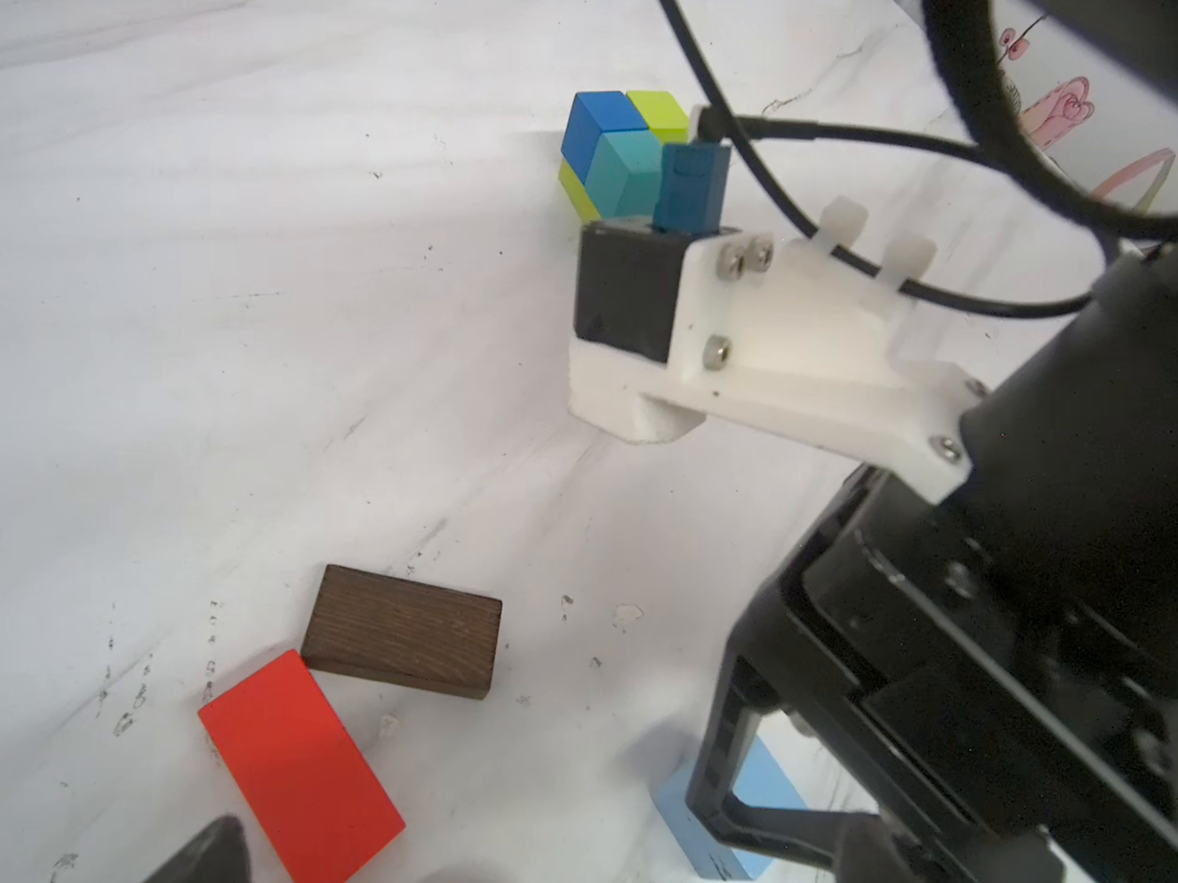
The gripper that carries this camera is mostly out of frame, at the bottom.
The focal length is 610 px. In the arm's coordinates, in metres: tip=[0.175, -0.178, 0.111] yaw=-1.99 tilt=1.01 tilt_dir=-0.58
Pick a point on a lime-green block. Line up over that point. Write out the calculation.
Lime-green block: at (665, 117)
Spot straight below the gripper: (453, 871)
Offset right in the image ≈ 0.082 m
Offset up in the image ≈ 0.324 m
Image right, in the arm's axes = (cos(yaw), sin(yaw)) = (cos(-1.99), sin(-1.99)) = (-0.407, -0.913)
Image up, in the arm's axes = (-sin(yaw), cos(yaw)) = (0.913, -0.407)
Move = offset right * image right + offset up * image up = 0.082 * (-0.407, -0.913) + 0.324 * (0.913, -0.407) = (0.262, -0.207) m
Target = tip + move = (0.175, -0.178) + (0.262, -0.207) = (0.437, -0.385) m
Distance to move = sqrt(0.262^2 + (-0.207)^2) = 0.334 m
Lined up to begin with (within 0.02 m)? 0.334 >= 0.02, so no
